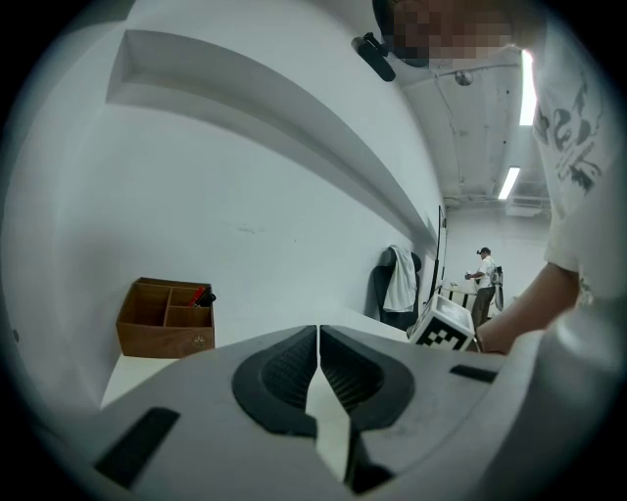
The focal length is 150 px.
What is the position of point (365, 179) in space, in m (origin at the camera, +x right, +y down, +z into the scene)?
(0.300, -0.415, 0.802)

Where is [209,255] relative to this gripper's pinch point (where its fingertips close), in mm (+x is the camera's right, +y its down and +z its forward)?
(-299, -36, 246)

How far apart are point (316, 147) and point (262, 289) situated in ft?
2.00

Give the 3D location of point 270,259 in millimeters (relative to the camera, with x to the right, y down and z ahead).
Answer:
(-147, 34, 478)

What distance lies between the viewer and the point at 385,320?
0.84m

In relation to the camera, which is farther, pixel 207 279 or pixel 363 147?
pixel 363 147

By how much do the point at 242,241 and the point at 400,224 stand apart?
1299mm

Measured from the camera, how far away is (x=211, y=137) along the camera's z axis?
12.41 inches

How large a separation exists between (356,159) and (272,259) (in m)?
0.60

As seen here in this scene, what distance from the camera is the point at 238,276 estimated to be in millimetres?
413

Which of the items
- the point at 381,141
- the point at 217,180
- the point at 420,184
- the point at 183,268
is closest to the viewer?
the point at 183,268

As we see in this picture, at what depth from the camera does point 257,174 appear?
1.385 ft

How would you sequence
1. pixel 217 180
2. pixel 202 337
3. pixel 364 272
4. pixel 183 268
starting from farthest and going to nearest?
pixel 364 272 > pixel 217 180 > pixel 183 268 > pixel 202 337

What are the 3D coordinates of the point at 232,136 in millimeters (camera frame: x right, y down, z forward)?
(-253, -349, 354)

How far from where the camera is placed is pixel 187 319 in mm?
239

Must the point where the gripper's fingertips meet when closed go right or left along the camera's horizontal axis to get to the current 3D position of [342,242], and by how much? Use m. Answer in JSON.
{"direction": "right", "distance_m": 0.124}

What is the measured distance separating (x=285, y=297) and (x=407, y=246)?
1.41m

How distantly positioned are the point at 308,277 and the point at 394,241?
907 millimetres

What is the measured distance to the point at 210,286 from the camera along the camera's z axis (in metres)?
0.36

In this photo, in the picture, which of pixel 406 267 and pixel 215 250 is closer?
pixel 215 250

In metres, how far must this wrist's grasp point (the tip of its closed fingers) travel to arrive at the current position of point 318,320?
0.60

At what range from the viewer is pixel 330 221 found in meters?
0.65

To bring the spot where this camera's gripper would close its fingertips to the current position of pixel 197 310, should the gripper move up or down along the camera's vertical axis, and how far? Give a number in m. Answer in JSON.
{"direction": "down", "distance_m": 0.079}

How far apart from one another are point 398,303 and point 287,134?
41.74 inches

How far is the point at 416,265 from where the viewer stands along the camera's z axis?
39.16 inches

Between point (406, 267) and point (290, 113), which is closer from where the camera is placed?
point (290, 113)

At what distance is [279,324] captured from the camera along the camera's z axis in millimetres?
515
